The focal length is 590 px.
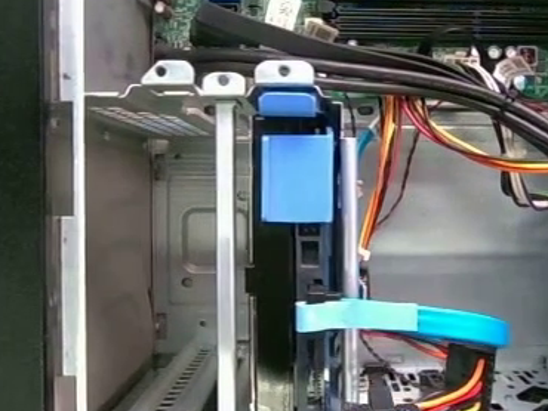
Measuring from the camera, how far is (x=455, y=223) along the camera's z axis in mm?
326

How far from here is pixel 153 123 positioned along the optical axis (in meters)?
0.258

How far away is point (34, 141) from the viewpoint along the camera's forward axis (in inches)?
6.41

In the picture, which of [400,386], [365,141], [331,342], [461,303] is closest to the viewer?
[331,342]

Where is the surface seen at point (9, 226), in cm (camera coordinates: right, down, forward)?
(-6.9, 0.6, 16.4)

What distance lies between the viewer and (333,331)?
0.604 ft

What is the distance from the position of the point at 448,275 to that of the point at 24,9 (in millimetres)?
250

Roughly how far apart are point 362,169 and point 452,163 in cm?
5.2

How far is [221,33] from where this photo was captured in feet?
0.834

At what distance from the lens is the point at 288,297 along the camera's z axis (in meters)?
0.180

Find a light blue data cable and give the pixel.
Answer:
(409, 321)

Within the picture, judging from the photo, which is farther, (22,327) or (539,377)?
(539,377)

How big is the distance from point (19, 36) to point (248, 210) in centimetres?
7.8

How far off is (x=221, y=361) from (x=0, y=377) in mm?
59

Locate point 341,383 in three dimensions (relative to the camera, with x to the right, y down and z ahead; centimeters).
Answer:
(2.2, 5.7, 18.6)

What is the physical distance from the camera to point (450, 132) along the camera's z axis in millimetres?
324

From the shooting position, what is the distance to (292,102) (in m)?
0.170

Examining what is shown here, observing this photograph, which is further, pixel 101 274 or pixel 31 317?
pixel 101 274
